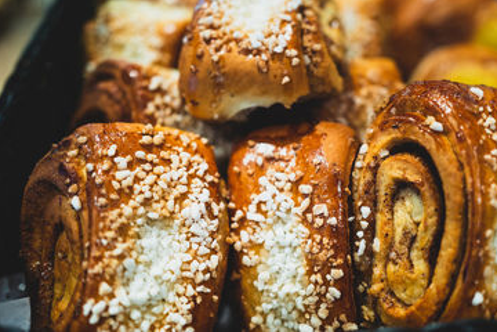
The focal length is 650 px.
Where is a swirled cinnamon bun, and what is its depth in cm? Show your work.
Position in the image: (454, 209)
Endpoints: (449, 320), (460, 85)
Size in the image = sqrt((460 - 449)^2 + (320 - 85)^2) = 235 px
Actual size: about 9.0 cm
Distance from the camera = focal length * actual size / size in the image = 650 * 9.0 / 235 = 24.9 cm
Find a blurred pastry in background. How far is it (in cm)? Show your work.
Position in the image: (144, 101)
Endpoints: (84, 79), (235, 139)
Size in the image = sqrt((235 - 84)^2 + (139 - 79)^2) = 162 px
Actual size: about 7.8 cm
Distance from the camera = focal length * actual size / size in the image = 650 * 7.8 / 162 = 31.3 cm
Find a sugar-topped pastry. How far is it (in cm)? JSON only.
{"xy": [260, 40], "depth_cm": 28.8}
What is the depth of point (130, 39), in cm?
35.1
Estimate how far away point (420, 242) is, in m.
0.25
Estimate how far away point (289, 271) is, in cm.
26.4
